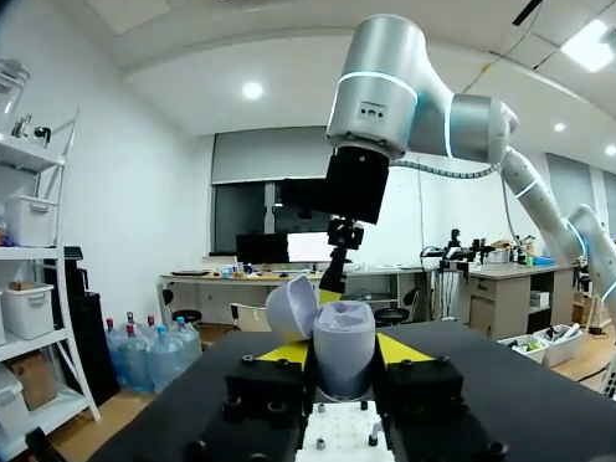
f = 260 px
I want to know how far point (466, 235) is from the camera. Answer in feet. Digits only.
9.1
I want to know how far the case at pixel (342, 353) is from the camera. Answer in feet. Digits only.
0.3
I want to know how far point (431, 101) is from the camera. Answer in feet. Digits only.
0.9
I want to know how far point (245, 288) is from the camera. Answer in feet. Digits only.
9.5
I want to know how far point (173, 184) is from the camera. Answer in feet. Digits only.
8.9
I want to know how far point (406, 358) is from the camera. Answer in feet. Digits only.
0.3
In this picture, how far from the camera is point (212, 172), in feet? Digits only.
10.4
